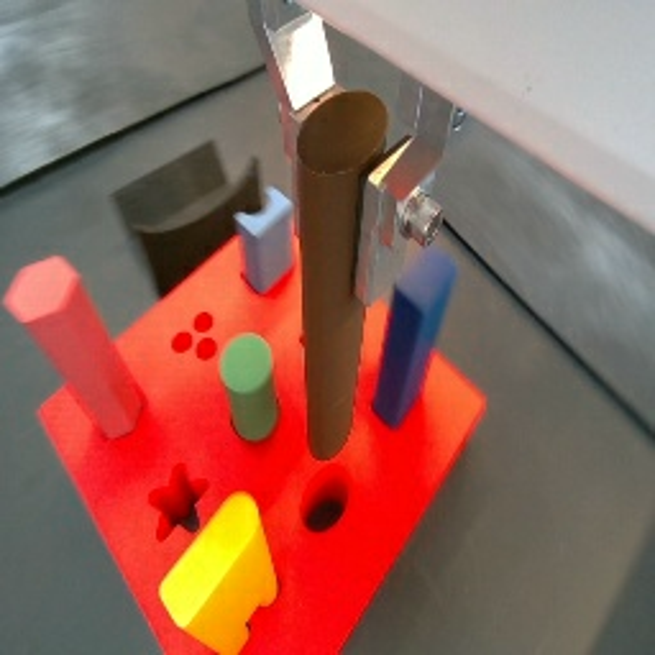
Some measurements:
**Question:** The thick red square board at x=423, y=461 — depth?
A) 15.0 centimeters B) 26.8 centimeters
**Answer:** B) 26.8 centimeters

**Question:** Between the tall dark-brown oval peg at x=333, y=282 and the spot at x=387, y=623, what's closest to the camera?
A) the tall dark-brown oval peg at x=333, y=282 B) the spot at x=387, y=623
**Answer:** A) the tall dark-brown oval peg at x=333, y=282

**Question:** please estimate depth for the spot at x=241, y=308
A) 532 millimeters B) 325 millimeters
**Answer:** B) 325 millimeters

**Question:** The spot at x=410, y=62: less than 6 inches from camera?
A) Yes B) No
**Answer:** A) Yes

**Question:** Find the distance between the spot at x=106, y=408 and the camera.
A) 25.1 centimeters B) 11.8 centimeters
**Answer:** A) 25.1 centimeters

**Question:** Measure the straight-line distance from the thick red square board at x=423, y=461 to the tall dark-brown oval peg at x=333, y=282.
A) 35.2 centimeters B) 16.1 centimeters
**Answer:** B) 16.1 centimeters

